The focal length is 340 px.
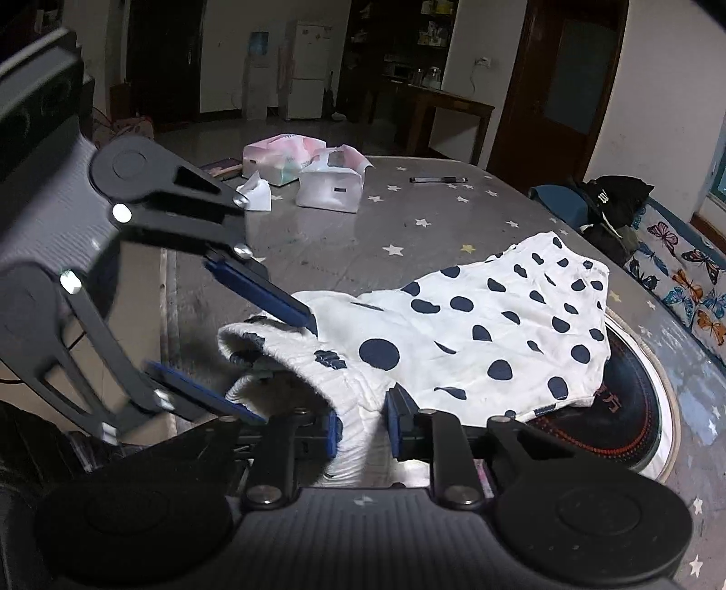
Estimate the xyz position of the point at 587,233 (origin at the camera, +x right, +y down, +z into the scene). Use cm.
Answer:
(105.0, -37.3, 128.5)

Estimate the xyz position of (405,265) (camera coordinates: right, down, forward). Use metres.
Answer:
(0.047, -0.053, 0.365)

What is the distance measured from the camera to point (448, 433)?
86 mm

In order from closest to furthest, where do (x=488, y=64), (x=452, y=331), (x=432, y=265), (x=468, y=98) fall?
(x=452, y=331)
(x=432, y=265)
(x=488, y=64)
(x=468, y=98)

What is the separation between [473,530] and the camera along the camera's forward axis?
4.5 centimetres

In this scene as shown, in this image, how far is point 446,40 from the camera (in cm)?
237.2

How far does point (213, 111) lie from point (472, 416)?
195.68 inches

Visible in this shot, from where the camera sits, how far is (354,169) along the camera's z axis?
42.3 cm

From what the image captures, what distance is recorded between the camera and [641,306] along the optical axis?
0.40 meters

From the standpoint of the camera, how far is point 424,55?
2690mm

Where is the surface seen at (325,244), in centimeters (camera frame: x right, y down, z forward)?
(-4.1, -7.8, 37.2)

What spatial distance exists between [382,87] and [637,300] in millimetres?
2698

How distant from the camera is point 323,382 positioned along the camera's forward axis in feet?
0.43

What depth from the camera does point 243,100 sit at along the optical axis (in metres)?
3.75

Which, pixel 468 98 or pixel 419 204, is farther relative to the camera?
pixel 468 98

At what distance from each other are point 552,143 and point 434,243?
95.22 inches

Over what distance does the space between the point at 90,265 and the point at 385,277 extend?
273 millimetres

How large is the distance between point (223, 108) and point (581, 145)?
14.058 feet

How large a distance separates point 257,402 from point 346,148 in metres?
0.41

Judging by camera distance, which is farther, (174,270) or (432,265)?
(432,265)

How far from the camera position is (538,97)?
200.4 cm

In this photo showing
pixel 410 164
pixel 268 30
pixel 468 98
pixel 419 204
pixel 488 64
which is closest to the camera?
pixel 419 204

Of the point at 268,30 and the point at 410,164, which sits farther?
the point at 268,30
